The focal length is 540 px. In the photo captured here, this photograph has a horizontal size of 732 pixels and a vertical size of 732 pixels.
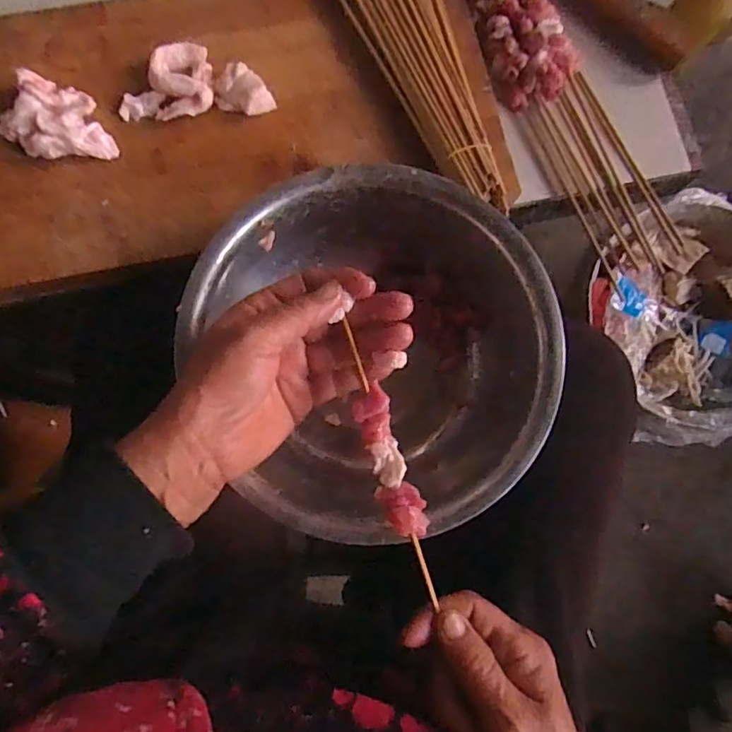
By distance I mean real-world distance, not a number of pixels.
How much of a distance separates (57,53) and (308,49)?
0.18 m

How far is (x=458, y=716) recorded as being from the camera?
10.87 inches

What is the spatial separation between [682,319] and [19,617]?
679mm

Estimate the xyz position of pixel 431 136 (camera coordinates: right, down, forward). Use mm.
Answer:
(45, -160, 378)

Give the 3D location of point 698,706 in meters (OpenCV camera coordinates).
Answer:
(0.462, 0.473, 0.758)

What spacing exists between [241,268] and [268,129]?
0.11m

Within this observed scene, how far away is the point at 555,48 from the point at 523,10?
3.8 cm

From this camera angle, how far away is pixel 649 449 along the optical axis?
80.4 centimetres

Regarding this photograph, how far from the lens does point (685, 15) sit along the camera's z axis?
79.7 cm

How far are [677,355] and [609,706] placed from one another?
49.5 centimetres

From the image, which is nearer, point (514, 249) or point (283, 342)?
point (283, 342)

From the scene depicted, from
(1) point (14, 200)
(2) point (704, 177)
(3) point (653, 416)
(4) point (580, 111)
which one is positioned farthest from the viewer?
(2) point (704, 177)

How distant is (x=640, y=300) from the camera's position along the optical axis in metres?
0.62

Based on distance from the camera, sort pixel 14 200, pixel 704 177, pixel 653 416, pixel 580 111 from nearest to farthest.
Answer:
1. pixel 14 200
2. pixel 580 111
3. pixel 653 416
4. pixel 704 177

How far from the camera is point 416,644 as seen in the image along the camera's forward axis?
28.5 centimetres

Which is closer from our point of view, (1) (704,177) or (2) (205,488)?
(2) (205,488)

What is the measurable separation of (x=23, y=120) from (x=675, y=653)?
3.160 ft

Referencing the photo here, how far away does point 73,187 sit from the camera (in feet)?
1.24

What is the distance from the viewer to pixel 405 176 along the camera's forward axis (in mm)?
344

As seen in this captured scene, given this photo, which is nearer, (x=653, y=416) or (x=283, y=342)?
(x=283, y=342)

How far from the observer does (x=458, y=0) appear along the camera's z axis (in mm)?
415

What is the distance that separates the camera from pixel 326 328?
1.007 feet

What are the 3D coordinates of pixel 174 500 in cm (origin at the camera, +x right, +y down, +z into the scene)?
(-9.3, 6.5, 26.4)
